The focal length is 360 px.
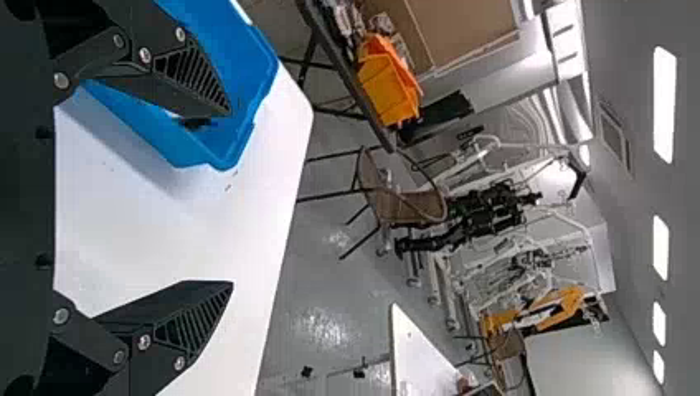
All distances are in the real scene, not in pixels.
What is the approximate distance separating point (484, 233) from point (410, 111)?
2.10 meters

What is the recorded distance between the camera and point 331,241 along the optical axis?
2430mm

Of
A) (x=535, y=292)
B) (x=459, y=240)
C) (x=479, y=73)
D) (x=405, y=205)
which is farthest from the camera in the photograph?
(x=479, y=73)

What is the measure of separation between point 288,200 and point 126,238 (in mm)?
319

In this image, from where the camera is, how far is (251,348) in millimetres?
457

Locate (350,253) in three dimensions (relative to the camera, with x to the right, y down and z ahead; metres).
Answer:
(-0.027, 0.375, 2.370)

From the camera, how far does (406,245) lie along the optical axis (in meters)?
3.43

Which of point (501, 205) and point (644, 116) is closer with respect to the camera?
point (501, 205)

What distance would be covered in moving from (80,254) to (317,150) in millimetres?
2396

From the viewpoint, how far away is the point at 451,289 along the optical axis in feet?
15.24

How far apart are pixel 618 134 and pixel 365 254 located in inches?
151.84

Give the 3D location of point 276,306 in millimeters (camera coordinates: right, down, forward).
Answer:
(-380, 532, 1737)

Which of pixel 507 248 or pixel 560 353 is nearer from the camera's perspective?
pixel 507 248

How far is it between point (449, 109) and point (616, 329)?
542.6 centimetres

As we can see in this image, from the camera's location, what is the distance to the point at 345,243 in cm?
260.4

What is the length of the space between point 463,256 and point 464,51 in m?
2.80

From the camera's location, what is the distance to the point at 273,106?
0.73m

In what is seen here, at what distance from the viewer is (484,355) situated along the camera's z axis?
178.76 inches

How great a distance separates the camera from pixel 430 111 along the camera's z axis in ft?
17.81

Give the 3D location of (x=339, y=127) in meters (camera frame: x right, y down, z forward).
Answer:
(-0.141, -0.621, 3.239)

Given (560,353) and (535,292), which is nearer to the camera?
(535,292)

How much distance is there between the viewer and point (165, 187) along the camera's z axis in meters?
0.42

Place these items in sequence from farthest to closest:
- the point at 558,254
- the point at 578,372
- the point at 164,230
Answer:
the point at 578,372, the point at 558,254, the point at 164,230
